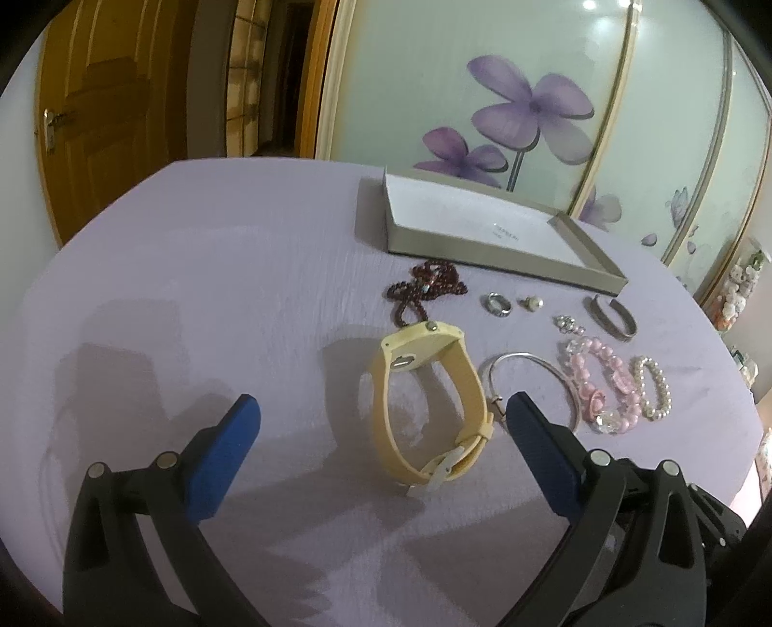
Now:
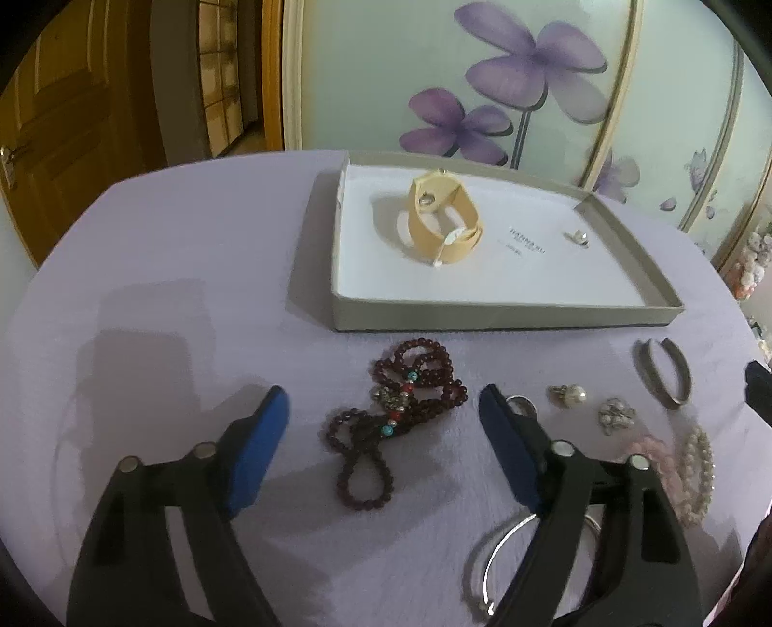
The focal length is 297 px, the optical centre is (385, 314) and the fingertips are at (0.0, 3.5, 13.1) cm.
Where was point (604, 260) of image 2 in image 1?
[565, 249]
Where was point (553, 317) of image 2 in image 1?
[521, 262]
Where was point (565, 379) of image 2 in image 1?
[529, 295]
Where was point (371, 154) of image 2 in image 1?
[401, 169]
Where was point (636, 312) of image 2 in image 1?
[584, 272]
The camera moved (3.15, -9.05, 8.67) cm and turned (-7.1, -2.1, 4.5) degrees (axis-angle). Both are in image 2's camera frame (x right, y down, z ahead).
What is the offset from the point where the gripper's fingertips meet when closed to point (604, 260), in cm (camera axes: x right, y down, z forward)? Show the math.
Same point in image 1: (565, 249)
Lens distortion: too large to triangulate
Estimated depth ≈ 22.9 cm
Right of the camera ≈ 21.5 cm
Down from the camera ≈ -5.3 cm
Offset = (right, down, depth) − fingertips = (21.5, -5.3, 22.9) − (0.0, 3.5, 13.1) = (21.5, -8.8, 9.8) cm
Between the fingers? no
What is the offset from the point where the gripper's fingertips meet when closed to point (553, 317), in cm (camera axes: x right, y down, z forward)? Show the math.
Same point in image 1: (521, 262)
Lens distortion: too large to triangulate
Estimated depth ≈ 15.1 cm
Right of the camera ≈ 9.7 cm
Down from the camera ≈ 0.2 cm
Offset = (right, down, depth) − fingertips = (9.7, 0.2, 15.1) − (0.0, 3.5, 13.1) = (9.7, -3.3, 2.0) cm
Between the fingers? no
